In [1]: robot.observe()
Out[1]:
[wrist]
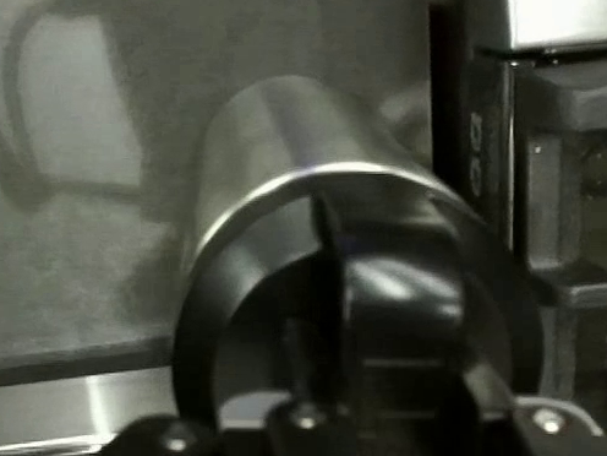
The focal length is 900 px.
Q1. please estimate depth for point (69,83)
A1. Around 372 mm.

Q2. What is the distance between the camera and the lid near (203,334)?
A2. Around 173 mm.

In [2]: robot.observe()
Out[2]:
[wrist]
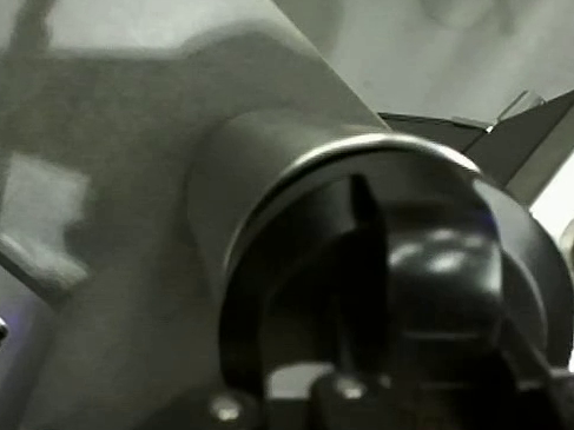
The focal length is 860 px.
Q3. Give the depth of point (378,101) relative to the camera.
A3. Around 1403 mm.

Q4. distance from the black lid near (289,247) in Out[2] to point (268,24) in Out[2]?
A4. Around 238 mm.

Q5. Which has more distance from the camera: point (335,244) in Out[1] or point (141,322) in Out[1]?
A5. Point (141,322) in Out[1].

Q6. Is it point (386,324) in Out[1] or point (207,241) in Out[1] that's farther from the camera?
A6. Point (207,241) in Out[1].

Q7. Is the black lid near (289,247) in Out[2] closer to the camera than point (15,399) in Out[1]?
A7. Yes.

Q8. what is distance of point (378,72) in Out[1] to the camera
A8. Around 381 mm.

